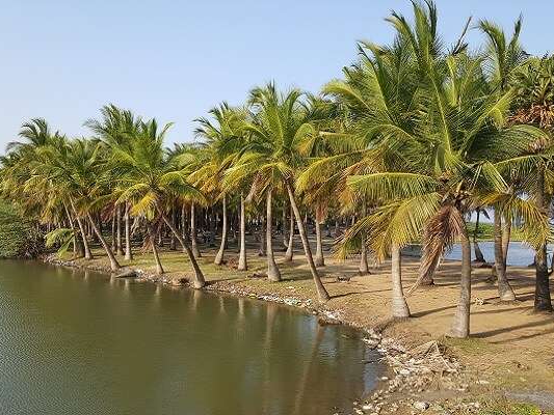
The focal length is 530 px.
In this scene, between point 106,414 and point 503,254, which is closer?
point 106,414

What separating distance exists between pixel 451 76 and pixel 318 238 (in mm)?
20957

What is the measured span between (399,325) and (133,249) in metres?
36.2

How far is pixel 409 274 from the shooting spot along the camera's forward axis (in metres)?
31.1

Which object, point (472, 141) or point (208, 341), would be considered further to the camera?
point (208, 341)

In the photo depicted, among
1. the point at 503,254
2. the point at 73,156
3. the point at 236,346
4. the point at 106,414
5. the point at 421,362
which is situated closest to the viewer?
the point at 106,414

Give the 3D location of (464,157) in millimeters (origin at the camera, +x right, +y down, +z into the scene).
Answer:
(5042, -1363, 14704)

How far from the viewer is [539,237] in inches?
526

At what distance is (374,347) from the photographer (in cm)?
1739

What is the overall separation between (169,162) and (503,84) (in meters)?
18.4

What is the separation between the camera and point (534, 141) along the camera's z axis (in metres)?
16.4

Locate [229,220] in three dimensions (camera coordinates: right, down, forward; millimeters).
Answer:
(-5875, 1593, 64757)

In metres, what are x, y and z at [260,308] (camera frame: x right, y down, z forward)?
(-0.77, 4.65, 24.33)

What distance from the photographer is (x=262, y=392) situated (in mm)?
13050

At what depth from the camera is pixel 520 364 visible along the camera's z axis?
13.5m

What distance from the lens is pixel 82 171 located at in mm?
37462

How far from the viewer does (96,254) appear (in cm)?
4662

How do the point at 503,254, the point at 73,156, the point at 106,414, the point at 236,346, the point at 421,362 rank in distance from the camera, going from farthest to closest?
the point at 73,156, the point at 503,254, the point at 236,346, the point at 421,362, the point at 106,414

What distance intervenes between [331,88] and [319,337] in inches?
345

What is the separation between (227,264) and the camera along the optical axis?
120ft

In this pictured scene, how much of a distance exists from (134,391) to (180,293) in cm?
1576

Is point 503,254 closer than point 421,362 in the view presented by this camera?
No

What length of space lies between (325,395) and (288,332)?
7031mm
